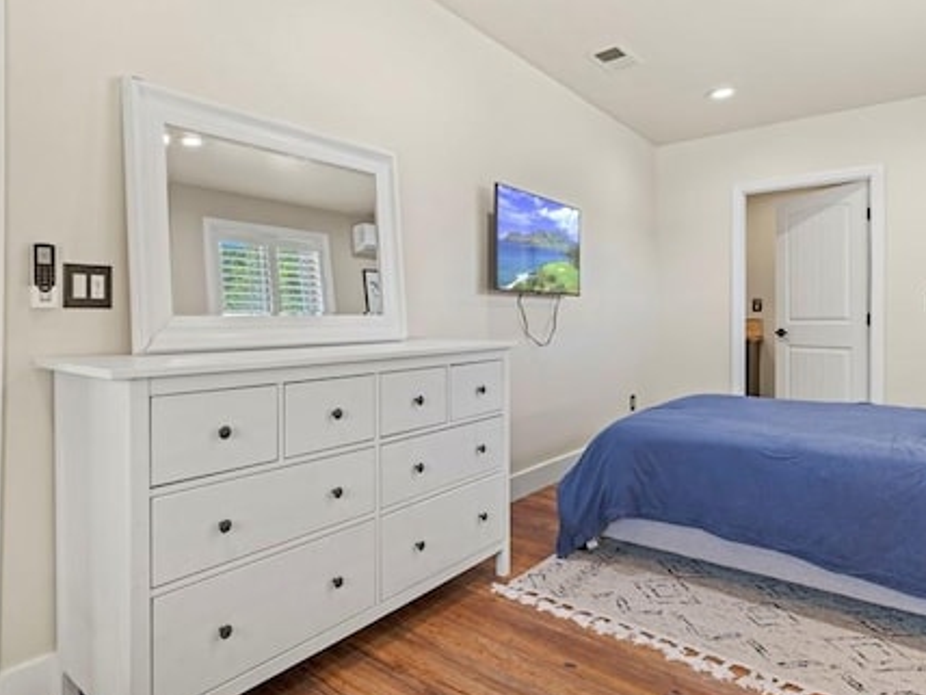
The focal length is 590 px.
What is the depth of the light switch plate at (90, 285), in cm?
167.8
